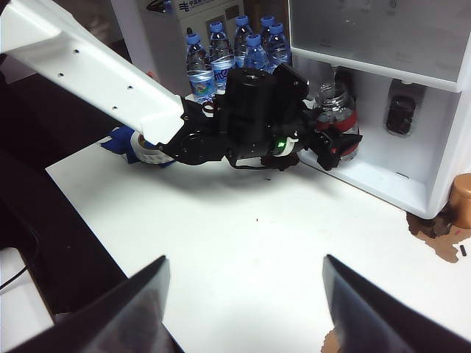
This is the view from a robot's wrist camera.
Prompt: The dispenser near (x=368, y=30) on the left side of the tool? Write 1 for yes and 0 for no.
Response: 0

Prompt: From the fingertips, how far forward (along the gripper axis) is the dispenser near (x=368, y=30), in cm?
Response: ~36.1 cm

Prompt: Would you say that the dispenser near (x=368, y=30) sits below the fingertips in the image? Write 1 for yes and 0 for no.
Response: 0

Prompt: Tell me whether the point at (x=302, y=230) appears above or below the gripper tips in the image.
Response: above

